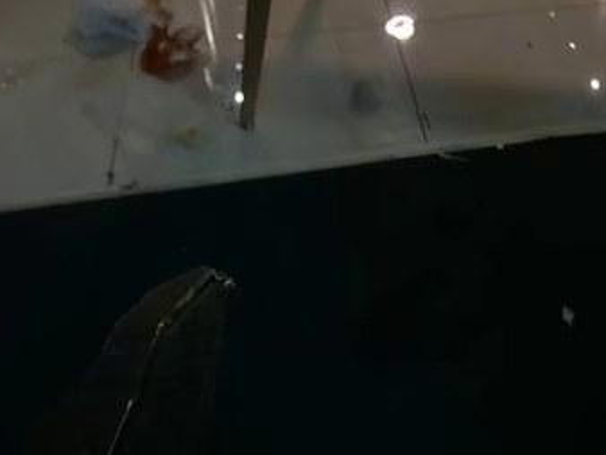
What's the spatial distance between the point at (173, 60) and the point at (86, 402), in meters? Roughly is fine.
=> 1.5 m
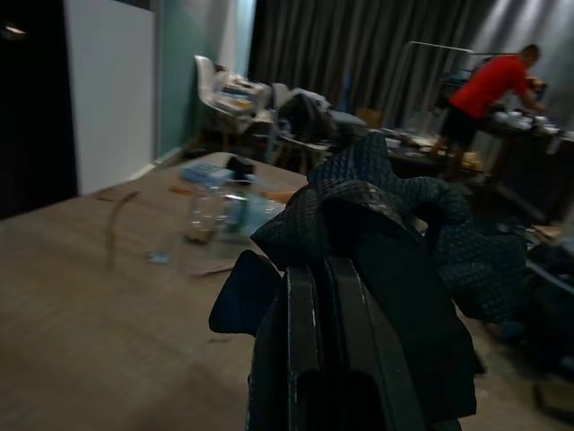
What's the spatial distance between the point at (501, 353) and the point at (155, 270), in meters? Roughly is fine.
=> 0.4 m
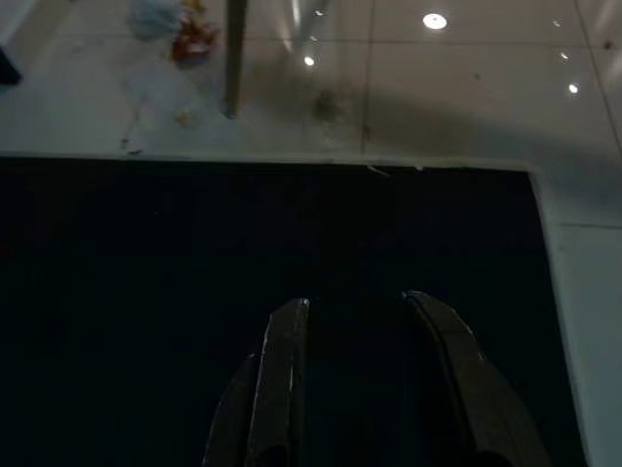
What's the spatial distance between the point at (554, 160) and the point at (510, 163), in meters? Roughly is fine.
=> 0.1 m
